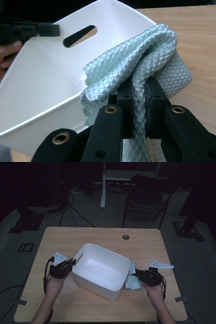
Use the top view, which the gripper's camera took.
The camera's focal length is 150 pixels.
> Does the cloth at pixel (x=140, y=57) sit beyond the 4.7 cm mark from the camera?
Yes
